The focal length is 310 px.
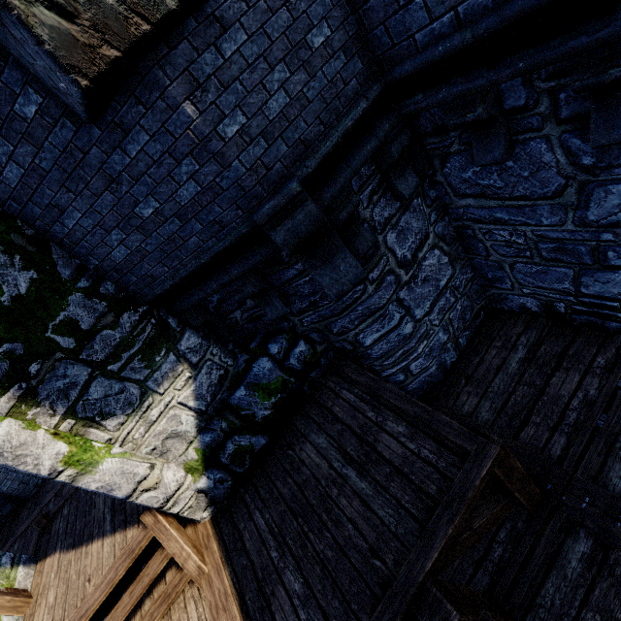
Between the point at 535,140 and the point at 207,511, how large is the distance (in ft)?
19.0

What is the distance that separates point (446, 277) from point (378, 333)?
4.95 feet

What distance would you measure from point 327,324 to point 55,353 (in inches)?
122

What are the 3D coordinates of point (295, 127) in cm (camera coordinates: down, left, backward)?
(-155, 13, -263)

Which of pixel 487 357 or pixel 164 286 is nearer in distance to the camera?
pixel 164 286

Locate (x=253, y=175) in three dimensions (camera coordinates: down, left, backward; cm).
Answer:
(-111, 46, -254)

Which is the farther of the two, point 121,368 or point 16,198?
point 121,368

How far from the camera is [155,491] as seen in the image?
3.80m

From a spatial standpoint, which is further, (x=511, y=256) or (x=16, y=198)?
(x=511, y=256)

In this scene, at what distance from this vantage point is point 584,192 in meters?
3.13

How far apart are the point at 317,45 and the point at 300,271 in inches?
82.8

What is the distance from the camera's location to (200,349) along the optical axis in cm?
408

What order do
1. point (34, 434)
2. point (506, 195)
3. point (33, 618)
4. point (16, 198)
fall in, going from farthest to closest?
1. point (33, 618)
2. point (506, 195)
3. point (34, 434)
4. point (16, 198)

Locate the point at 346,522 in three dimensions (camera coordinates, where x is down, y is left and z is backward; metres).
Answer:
(2.12, -0.36, -3.10)

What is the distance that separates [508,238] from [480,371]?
2264 millimetres

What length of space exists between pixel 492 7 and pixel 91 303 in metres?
4.19

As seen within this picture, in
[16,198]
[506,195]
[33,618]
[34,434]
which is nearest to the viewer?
[16,198]

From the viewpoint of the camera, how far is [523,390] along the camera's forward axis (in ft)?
15.4

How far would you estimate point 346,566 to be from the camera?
2.87 m

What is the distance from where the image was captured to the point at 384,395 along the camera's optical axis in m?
3.68

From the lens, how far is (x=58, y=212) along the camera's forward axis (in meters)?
2.83

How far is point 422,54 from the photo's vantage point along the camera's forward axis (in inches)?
99.4

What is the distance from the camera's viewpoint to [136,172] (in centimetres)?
253
